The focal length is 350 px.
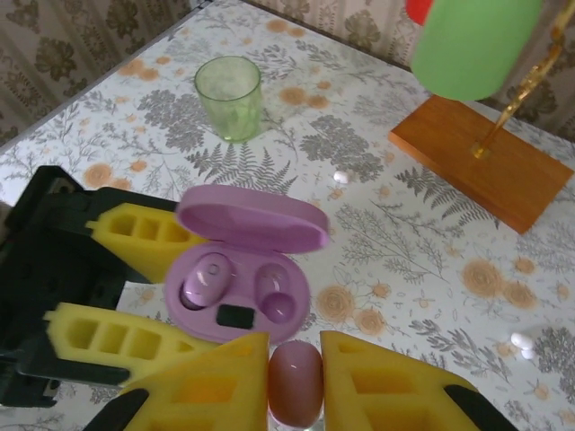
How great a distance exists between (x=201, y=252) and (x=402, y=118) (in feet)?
1.503

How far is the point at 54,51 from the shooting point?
56.4 cm

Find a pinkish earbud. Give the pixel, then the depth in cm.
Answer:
(294, 382), 8.1 cm

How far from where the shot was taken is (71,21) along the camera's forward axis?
56.3cm

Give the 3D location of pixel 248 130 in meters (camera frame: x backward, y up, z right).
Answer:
(-0.483, 0.116, -0.057)

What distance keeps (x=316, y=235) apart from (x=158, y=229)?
2.82 inches

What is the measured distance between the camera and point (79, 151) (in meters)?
0.499

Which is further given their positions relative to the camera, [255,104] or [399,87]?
[399,87]

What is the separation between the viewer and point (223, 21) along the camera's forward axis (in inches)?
25.29

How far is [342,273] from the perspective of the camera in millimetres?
407

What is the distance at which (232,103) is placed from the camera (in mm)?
418

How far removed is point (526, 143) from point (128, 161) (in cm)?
55.1

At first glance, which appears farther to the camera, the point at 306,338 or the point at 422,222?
the point at 422,222

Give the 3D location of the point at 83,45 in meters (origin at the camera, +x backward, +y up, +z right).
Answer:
(-0.596, 0.292, -0.356)

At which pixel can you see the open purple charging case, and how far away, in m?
(238,292), 0.142 m

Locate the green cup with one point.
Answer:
[229,97]

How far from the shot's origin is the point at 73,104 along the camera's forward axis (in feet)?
1.786

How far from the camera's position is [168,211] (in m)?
0.160

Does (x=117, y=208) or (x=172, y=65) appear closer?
(x=117, y=208)

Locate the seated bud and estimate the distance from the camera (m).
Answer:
(210, 278), 0.136 m

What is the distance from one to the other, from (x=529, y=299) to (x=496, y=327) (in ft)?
0.180
